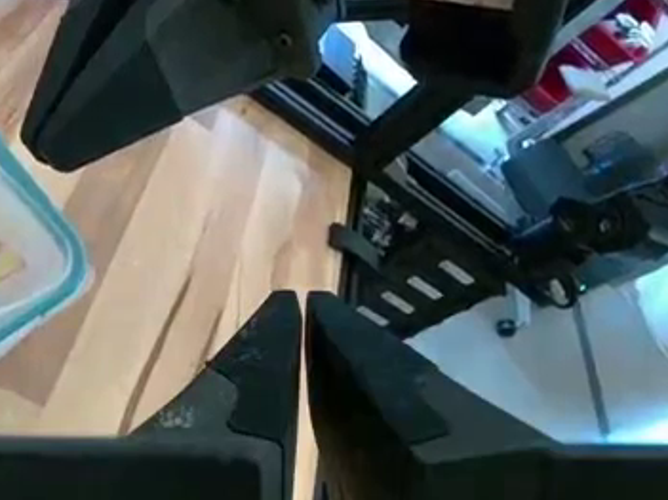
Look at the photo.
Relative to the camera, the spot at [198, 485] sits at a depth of 1.4 inches.
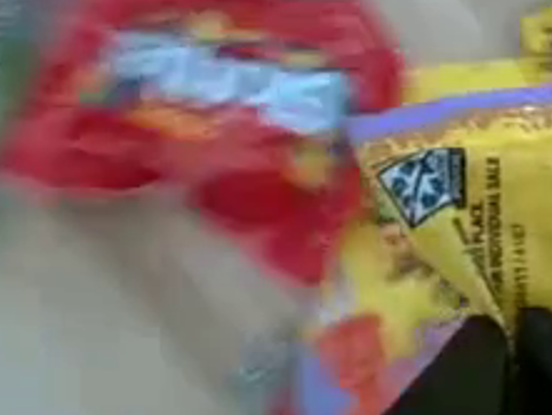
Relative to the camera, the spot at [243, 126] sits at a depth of 7.1 inches.
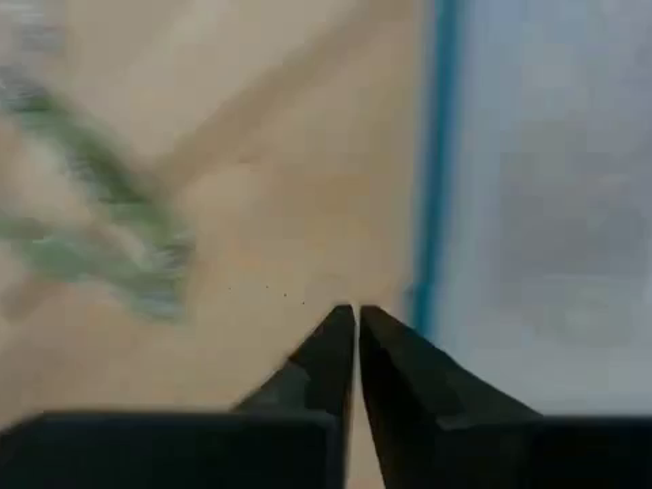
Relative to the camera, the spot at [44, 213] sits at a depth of 7.7 inches.
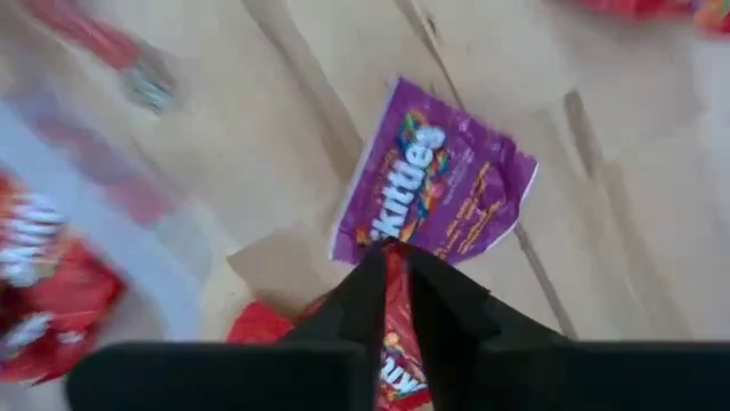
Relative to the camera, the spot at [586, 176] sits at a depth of 6.5 inches.
